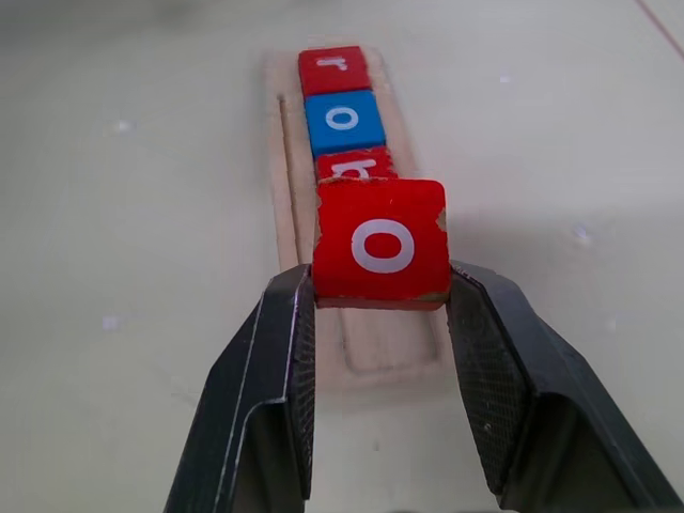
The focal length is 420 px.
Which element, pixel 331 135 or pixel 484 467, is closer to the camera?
pixel 484 467

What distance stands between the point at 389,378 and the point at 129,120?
16.6cm

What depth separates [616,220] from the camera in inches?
6.88

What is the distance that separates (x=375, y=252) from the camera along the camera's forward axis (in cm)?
9.4

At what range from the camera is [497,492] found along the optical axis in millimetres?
69

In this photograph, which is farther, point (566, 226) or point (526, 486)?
point (566, 226)

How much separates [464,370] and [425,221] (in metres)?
0.033

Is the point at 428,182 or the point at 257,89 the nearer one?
the point at 428,182

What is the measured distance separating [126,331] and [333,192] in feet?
0.327

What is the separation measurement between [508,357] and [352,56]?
184 mm

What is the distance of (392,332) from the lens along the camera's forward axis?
0.488 ft

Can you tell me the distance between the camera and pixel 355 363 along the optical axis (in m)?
0.144

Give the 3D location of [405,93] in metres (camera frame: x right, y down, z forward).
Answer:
(0.035, -0.082, 0.212)

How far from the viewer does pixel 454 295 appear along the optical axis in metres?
0.090

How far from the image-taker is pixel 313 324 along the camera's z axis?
0.091m

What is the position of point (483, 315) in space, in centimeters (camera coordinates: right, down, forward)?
(2.5, 1.0, 7.3)

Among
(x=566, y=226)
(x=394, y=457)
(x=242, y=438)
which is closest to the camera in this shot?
(x=242, y=438)

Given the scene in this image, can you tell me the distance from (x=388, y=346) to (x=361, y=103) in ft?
0.366

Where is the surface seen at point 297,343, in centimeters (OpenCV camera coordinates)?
(-0.6, 1.4, 6.8)

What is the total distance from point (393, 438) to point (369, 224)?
0.074 metres

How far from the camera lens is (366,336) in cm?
14.8

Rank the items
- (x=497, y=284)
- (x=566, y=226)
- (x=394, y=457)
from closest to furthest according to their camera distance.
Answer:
(x=497, y=284) → (x=394, y=457) → (x=566, y=226)

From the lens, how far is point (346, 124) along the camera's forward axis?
7.34 inches
